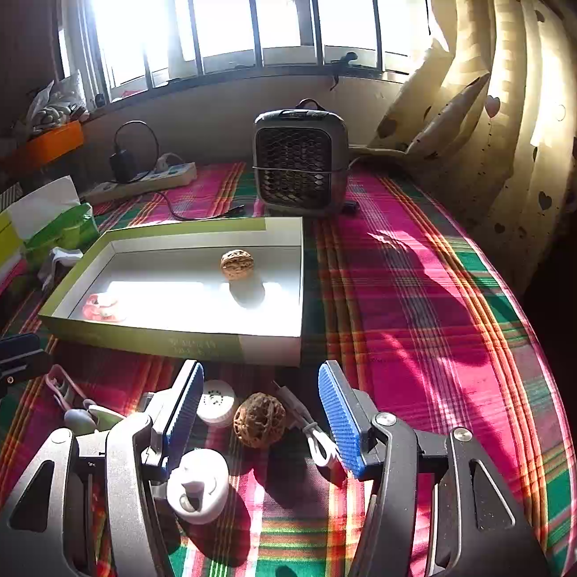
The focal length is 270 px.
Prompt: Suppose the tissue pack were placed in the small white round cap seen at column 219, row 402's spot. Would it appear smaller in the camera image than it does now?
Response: No

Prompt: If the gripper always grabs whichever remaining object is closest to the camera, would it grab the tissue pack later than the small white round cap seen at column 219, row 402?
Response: Yes

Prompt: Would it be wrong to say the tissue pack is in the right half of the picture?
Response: Yes

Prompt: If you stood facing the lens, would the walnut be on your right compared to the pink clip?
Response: No

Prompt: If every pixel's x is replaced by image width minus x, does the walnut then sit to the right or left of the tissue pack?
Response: Left

